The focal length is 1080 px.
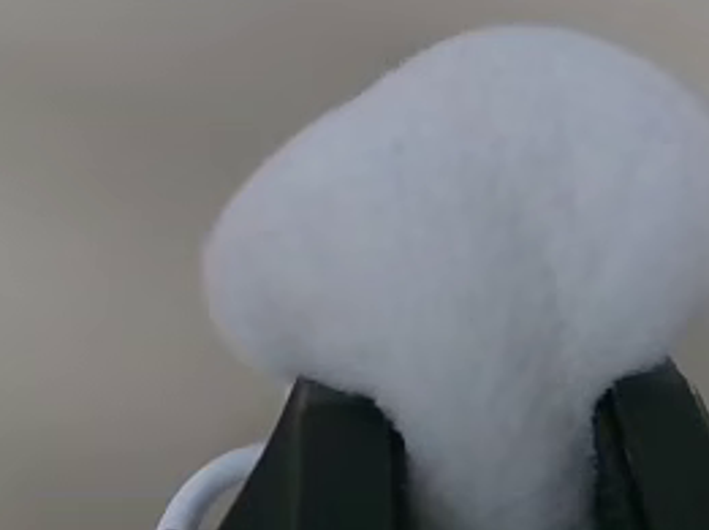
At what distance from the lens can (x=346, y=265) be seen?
74 millimetres

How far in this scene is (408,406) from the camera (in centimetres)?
7.1

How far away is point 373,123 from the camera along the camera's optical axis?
0.260ft

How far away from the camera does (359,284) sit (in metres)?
0.07

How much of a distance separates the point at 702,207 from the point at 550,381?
1.8 centimetres

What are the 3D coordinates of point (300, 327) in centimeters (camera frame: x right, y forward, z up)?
(-0.4, 7.5, -0.4)

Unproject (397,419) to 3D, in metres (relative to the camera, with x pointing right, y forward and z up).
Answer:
(0.003, 0.071, -0.010)

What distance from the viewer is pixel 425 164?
0.250 feet

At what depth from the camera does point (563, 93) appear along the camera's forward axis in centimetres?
8.1

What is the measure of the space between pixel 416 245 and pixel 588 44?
0.084ft

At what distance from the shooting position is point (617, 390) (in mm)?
72

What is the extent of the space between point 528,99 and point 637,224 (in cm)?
1.3

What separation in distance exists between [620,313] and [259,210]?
0.088ft

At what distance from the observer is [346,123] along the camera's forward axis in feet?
0.27

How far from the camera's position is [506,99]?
0.08 m

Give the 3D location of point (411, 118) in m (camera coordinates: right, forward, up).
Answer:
(0.004, 0.079, 0.011)
